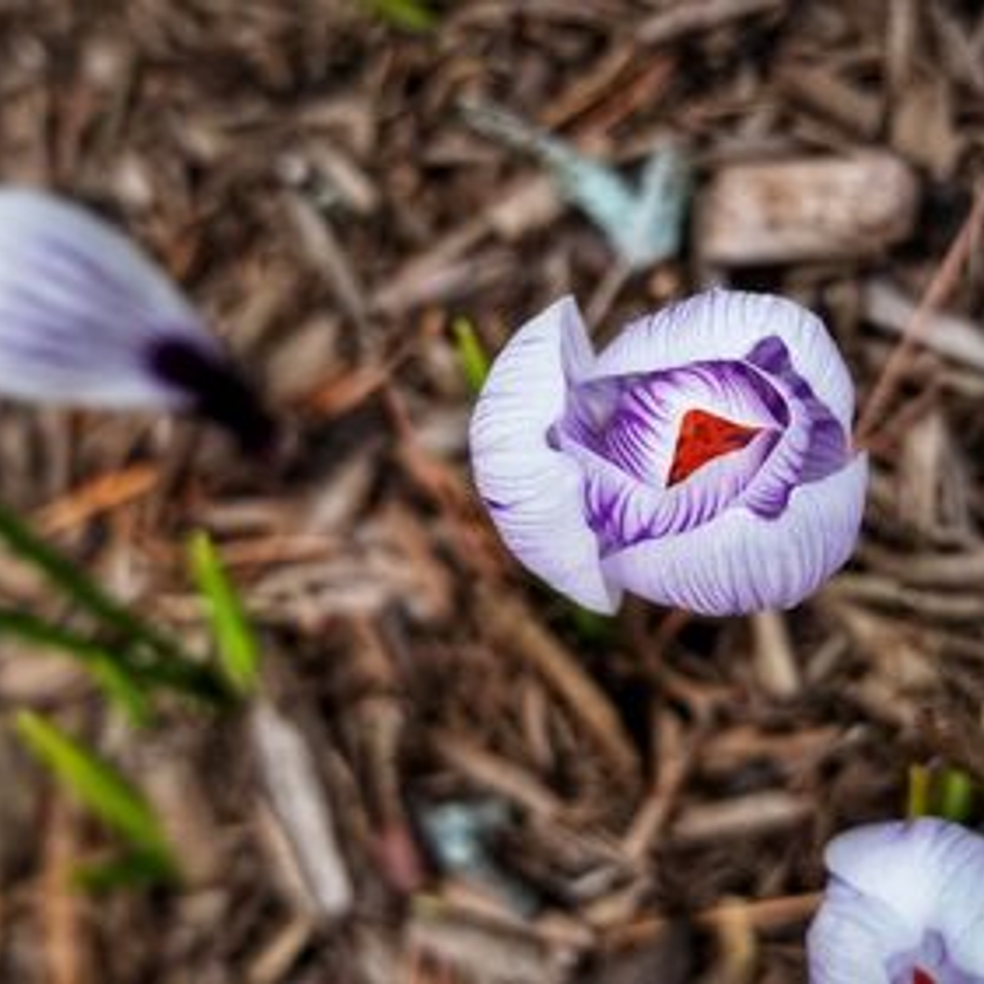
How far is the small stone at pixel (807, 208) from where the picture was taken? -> 30.0 cm.
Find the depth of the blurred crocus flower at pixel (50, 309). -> 30.0 cm.
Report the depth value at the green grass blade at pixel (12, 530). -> 29.0 cm.
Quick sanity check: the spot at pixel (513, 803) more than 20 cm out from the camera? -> Yes.
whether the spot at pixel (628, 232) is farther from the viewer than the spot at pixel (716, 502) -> Yes.
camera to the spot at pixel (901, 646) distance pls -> 28.8 cm.
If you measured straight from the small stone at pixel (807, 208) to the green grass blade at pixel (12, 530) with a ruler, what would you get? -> 8.8 cm.
